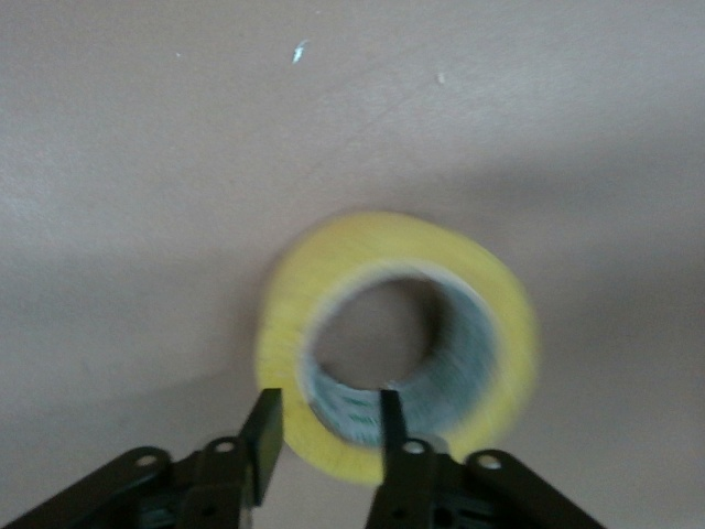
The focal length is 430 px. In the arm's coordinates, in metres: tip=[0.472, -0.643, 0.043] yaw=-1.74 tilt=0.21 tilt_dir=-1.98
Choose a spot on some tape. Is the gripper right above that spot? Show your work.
Tape: pixel (464, 396)
Spot straight below the gripper: (329, 430)
Gap right in the picture ≈ 0.058 m
Gap up in the picture ≈ 0.006 m
Picture right, in the arm's axes = (cos(yaw), sin(yaw)) = (cos(-1.74), sin(-1.74)) = (-0.168, -0.986)
Picture up, in the arm's axes = (-sin(yaw), cos(yaw)) = (0.986, -0.168)
Move = gap right × picture right + gap up × picture up = 0.058 × (-0.168, -0.986) + 0.006 × (0.986, -0.168) = (-0.004, -0.058) m
New position = tip + move = (0.472, -0.643) + (-0.004, -0.058) = (0.468, -0.701) m
Length of the move = √((-0.004)² + (-0.058)²) = 0.058 m
Lined up (within 0.02 m)? 0.058 ≥ 0.02, so no
